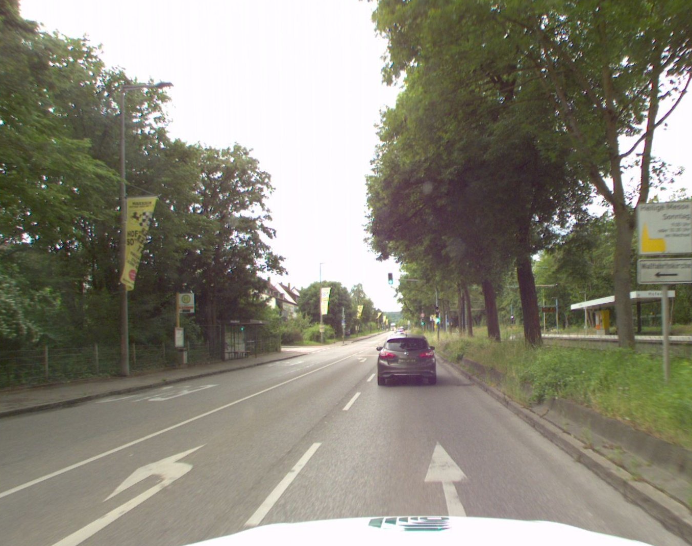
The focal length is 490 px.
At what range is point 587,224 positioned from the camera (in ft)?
44.3

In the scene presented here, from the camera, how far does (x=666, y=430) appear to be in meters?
4.45

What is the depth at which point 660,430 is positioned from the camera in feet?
15.0

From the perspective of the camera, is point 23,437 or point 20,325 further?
point 20,325

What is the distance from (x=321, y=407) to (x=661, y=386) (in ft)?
21.6

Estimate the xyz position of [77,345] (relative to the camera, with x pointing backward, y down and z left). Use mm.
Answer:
(-20017, 2836, 10116)

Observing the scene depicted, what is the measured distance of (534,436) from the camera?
22.2 feet

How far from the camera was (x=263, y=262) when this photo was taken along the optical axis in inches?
1230

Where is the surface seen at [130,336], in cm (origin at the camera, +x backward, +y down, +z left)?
(-2179, 270, 890)

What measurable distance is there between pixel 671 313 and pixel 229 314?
3218 cm

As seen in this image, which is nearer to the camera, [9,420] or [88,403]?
[9,420]

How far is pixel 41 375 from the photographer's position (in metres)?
16.1

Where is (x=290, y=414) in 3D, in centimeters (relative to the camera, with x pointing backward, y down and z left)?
(-938, 266, 103)

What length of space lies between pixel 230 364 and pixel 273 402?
1667 centimetres

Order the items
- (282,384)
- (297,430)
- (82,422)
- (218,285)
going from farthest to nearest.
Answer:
(218,285), (282,384), (82,422), (297,430)

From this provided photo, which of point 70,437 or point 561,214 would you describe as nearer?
point 70,437

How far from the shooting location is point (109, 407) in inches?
479

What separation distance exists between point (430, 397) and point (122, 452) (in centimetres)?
666

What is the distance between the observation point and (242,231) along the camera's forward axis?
29.9 meters

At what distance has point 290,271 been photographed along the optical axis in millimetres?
32772

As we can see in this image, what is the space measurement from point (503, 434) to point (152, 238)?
21.3 metres

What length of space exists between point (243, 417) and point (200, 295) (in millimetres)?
24201

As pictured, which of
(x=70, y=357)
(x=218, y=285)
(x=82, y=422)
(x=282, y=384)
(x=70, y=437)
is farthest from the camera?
(x=218, y=285)
